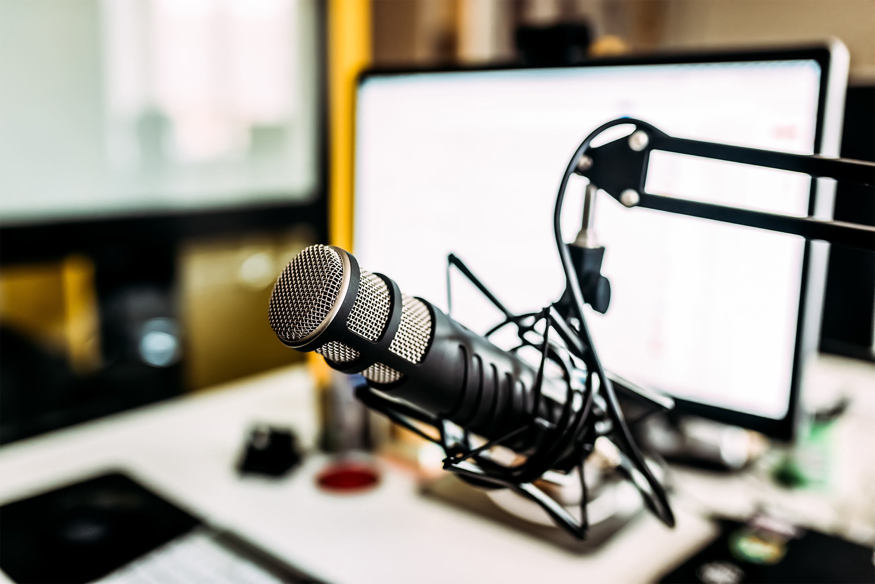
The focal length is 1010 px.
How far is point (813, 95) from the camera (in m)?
0.716
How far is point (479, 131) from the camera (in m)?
0.874
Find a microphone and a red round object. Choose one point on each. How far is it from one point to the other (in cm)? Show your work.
Microphone: at (405, 347), depth ≈ 57.3 cm
Red round object: at (347, 476), depth ≈ 90.3 cm
Difference in the image plane ≈ 14.8 cm
Depth difference = 90.3 − 57.3 = 33.0 cm
Total distance = √(difference in the image plane² + depth difference²) = √(14.8² + 33.0²) = 36.2 cm
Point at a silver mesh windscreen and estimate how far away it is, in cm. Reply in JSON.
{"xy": [365, 315], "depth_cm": 54.8}
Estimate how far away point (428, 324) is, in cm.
58.8
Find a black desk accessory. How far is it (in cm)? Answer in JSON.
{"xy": [269, 452], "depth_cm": 91.4}
